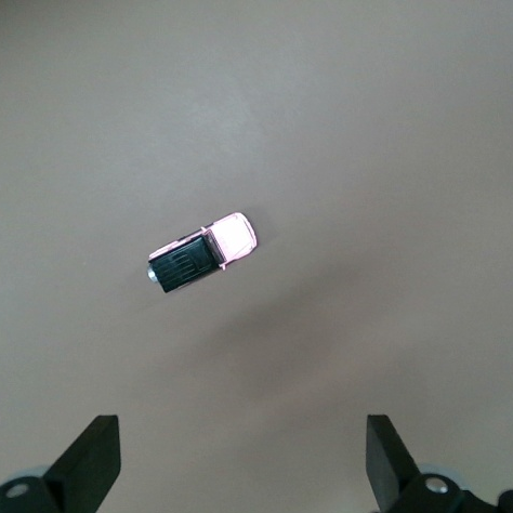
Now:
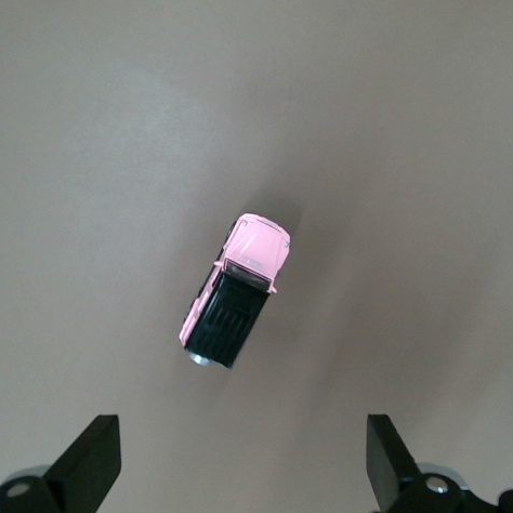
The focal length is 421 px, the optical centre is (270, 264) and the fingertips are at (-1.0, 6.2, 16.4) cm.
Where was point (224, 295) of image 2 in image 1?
[193, 248]
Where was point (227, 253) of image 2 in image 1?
[213, 228]
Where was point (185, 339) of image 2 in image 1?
[152, 257]
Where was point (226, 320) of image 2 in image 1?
[184, 263]
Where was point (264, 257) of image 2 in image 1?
[232, 245]
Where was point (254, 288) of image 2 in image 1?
[213, 258]
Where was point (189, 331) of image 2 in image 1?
[158, 255]
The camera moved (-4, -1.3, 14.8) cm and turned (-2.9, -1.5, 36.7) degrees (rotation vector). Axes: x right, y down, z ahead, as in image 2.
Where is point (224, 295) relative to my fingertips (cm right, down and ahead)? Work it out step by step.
In image 1: (193, 248)
Lens distortion: small
With the camera's turn undone = (193, 248) rotated by (2.9, 1.5, -36.7) degrees = (203, 274)
Parallax in x = 203 - 224 = -21 px
Pixels from centre = 203 - 270 = -67 px
Depth = (focal length * move right - pixels from centre * move ahead) / parallax = (421 * (-4) - (-67) * 14.8) / (-21) = (-1684 - (-991.6)) / (-21) = -692.4 / (-21) = 33.0 cm
Right of the camera = (x - centre x) * depth / focal length = (224 - 270) * 33.0 / 421 = -3.6 cm
Down from the camera = (y - centre y) * depth / focal length = (295 - 264) * 33.0 / 421 = 2.4 cm
Offset = (right, down, depth) - fingertips = (-3.6, 2.4, 33.0) - (-1.0, 6.2, 16.4) = (-2.6, -3.8, 16.6) cm
Would the fingertips close on that exact spot? no
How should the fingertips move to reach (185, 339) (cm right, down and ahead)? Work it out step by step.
In image 1: (152, 257)
Lens distortion: small
With the camera's turn undone = (152, 257) rotated by (2.9, 1.5, -36.7) degrees = (176, 305)
Parallax in y = 305 - 339 = -34 px
Pixels from centre = 305 - 264 = 41 px
Depth = (focal length * move down - pixels from centre * move ahead) / parallax = (421 * (-1.3) - 41 * 14.8) / (-34) = (-547.3 - 606.8) / (-34) = -1154.1 / (-34) = 33.9 cm
Right of the camera = (x - centre x) * depth / focal length = (185 - 270) * 33.9 / 421 = -6.8 cm
Down from the camera = (y - centre y) * depth / focal length = (339 - 264) * 33.9 / 421 = 6.0 cm
Offset = (right, down, depth) - fingertips = (-6.8, 6.0, 33.9) - (-1.0, 6.2, 16.4) = (-5.8, -0.2, 17.5) cm
Would the fingertips close on that exact spot? no
